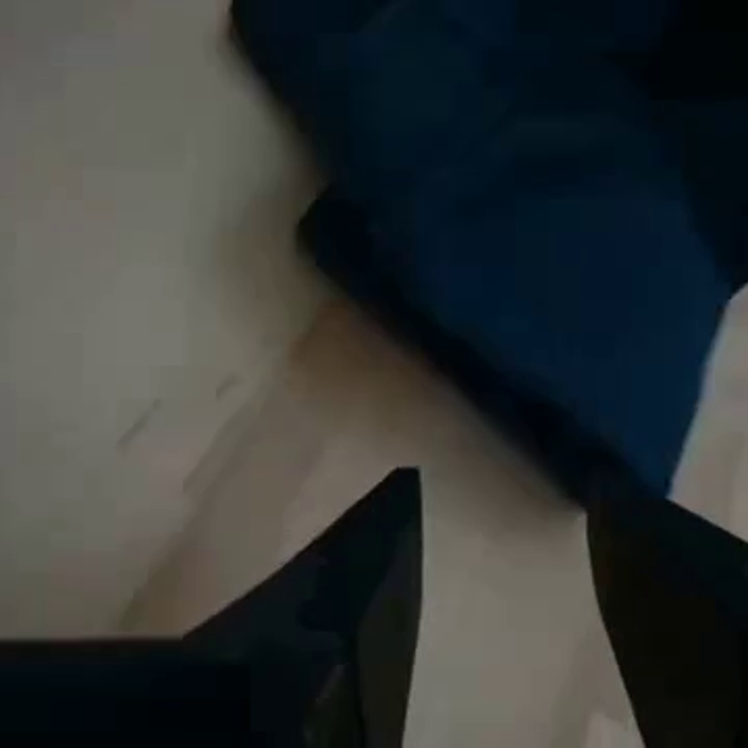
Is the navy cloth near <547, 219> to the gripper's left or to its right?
right

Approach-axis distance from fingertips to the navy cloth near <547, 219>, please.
about 11.6 cm

